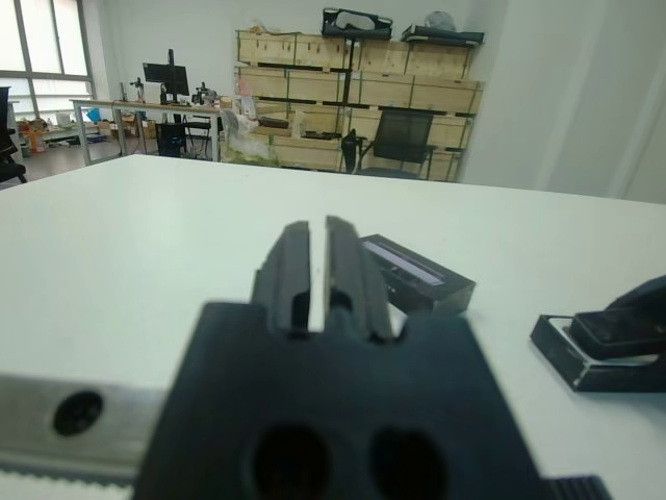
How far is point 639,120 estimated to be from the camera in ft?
6.989

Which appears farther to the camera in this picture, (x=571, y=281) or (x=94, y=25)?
(x=94, y=25)

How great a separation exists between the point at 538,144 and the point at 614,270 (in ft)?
8.565

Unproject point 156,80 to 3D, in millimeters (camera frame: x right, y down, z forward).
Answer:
(-1665, -1807, 3225)

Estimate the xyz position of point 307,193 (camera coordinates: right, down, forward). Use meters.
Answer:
(-0.013, -0.103, 0.537)

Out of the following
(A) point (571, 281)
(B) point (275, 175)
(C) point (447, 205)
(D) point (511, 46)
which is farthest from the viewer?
(D) point (511, 46)

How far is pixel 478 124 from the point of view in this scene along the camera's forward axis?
2435mm

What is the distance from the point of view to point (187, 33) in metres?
3.238

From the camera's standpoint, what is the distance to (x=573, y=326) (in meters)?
0.187

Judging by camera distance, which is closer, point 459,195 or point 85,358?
point 85,358

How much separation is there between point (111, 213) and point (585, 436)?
1.537 feet

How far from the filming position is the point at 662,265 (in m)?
0.363

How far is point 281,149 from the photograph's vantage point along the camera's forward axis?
2.760 meters

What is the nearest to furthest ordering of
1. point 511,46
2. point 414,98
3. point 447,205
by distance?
point 447,205, point 511,46, point 414,98

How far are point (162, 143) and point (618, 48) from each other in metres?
4.100

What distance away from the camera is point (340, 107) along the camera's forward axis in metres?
2.782

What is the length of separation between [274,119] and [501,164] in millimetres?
1975

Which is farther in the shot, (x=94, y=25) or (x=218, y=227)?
(x=94, y=25)

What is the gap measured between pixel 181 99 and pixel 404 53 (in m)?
2.335

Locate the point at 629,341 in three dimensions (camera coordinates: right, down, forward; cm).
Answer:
(17.5, 4.9, 16.6)

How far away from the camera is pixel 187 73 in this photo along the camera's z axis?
338.4 centimetres

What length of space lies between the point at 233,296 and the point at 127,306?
0.070 meters

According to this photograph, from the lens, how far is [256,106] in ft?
9.387
